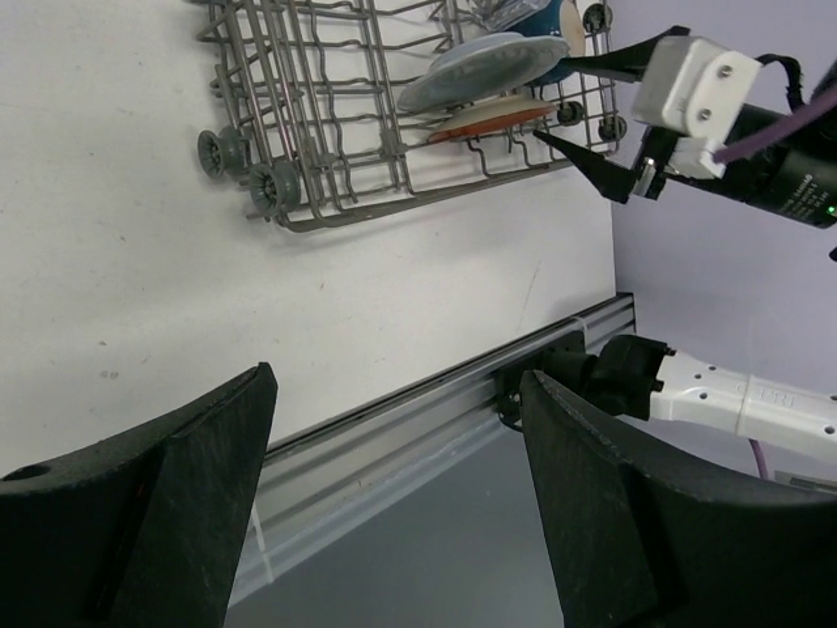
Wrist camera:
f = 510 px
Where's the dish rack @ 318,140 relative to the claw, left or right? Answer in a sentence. With respect to the fingers, the dish rack @ 318,140 is located on the left.
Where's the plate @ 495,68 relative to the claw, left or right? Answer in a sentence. With respect to the fingers, the plate @ 495,68 is located on the right.
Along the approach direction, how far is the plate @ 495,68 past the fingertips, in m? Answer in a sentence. The axial distance from the jaws to the plate @ 495,68 is 0.332 m.
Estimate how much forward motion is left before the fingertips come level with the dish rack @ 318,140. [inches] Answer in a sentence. To be level with the dish rack @ 318,140, the gripper must still advance 11.2 in.
